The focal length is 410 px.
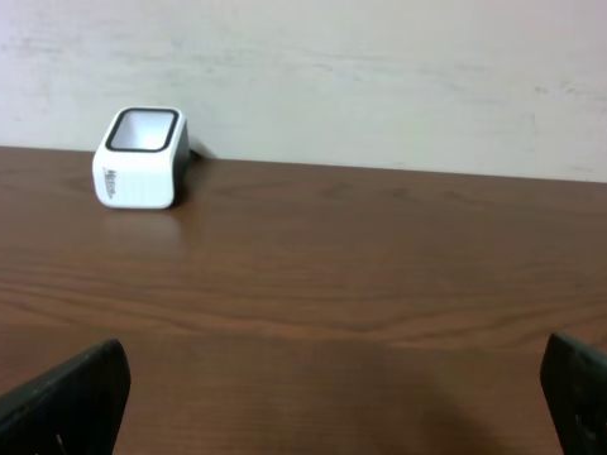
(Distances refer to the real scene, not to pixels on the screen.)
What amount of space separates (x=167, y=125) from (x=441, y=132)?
36.7cm

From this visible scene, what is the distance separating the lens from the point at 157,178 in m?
0.458

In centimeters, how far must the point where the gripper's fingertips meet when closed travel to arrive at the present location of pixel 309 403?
19.5

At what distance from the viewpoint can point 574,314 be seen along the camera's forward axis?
0.345m

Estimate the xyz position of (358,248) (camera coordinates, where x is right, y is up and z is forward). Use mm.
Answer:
(58, -22, 426)

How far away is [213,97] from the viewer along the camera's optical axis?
56.8cm

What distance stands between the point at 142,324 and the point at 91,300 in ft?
0.186

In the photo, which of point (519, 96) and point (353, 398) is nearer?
point (353, 398)

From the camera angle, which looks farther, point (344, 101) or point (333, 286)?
point (344, 101)

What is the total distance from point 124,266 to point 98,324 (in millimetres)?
75

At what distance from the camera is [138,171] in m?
0.453

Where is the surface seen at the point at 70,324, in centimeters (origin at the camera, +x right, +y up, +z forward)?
(-18.1, -7.5, 33.0)

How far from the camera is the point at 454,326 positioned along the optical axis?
1.089 ft

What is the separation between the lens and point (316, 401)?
0.896 ft

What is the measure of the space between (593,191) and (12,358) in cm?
68.9

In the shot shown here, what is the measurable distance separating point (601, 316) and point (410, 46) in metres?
0.380

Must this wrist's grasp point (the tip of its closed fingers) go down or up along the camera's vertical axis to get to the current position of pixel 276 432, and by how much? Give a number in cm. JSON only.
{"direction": "down", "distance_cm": 9.2}

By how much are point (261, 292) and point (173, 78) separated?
349 millimetres

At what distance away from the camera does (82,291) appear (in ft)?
1.193

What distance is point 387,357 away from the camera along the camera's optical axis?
30.5cm

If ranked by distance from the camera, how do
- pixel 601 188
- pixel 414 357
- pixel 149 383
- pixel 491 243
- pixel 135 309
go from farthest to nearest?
pixel 601 188 → pixel 491 243 → pixel 135 309 → pixel 414 357 → pixel 149 383

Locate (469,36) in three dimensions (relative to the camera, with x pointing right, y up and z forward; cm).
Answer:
(21.3, 24.5, 50.8)

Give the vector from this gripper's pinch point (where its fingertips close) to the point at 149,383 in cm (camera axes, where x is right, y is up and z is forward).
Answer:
(-10.9, -7.1, 19.0)

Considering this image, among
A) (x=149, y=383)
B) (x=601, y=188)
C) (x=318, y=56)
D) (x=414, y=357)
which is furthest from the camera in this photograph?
(x=601, y=188)

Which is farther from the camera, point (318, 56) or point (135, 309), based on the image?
point (318, 56)

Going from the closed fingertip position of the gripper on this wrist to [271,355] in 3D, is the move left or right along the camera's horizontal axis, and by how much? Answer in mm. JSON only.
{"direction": "left", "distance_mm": 29}

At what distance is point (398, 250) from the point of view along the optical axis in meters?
0.423
